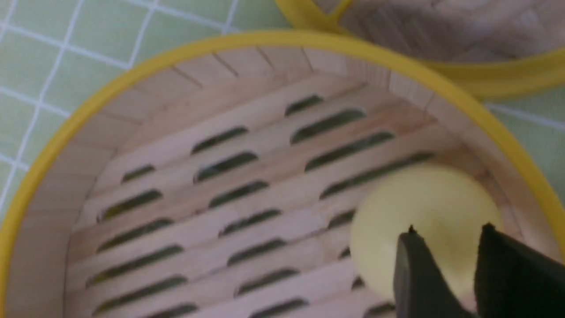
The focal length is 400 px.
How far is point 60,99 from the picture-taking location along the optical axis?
0.792ft

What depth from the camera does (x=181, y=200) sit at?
0.189 meters

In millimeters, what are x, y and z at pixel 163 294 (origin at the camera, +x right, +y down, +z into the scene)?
(-59, 59, 187)

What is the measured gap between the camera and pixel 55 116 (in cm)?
24.1

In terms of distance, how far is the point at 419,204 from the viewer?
0.455 ft

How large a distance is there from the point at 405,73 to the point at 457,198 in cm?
4.9

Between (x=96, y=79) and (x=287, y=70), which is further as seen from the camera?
(x=96, y=79)

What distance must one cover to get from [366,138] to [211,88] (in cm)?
7.5

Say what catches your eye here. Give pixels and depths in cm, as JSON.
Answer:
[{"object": "bun", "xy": [424, 203], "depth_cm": 13.9}]

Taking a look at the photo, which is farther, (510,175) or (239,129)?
(239,129)

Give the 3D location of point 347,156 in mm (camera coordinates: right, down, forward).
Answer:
(25, -4, 177)

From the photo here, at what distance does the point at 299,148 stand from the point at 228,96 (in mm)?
41

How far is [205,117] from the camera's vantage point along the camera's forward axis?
0.187m

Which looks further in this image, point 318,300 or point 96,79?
point 96,79

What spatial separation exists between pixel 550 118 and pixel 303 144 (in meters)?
0.118

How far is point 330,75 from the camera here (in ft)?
0.583

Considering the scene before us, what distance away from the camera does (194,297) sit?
0.183 meters

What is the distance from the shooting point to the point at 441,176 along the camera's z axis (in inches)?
5.57
